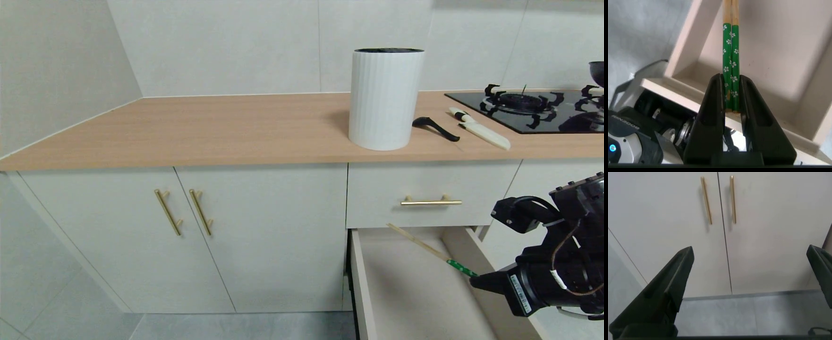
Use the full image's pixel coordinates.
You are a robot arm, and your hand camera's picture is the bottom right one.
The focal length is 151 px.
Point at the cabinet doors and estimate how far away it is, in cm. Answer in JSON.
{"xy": [719, 227], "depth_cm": 52.5}
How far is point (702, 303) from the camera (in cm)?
87.8
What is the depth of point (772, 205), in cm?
48.8
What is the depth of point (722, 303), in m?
0.874
